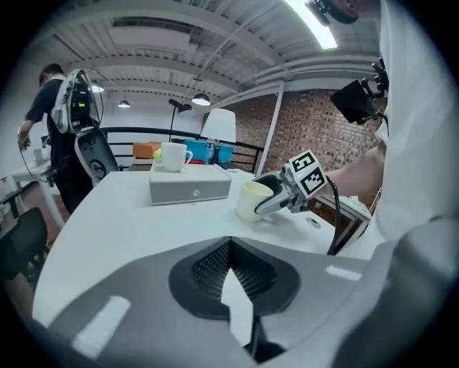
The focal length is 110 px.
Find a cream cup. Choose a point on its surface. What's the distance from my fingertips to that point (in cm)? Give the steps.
Where the fingertips would meet: at (236, 233), depth ≈ 11.0 cm
Cream cup: at (253, 200), depth ≈ 25.5 cm
Ahead = object depth - fingertip depth = 25.5 - 11.0 = 14.5 cm
Right of the fingertips ≈ 5.1 cm
Down from the fingertips ≈ -1.3 cm
Distance = √(ahead² + right² + down²) = √(14.5² + 5.1² + (-1.3)²) = 15.4 cm
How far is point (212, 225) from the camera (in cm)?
24.6
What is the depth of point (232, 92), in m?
3.390
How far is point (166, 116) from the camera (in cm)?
398.0
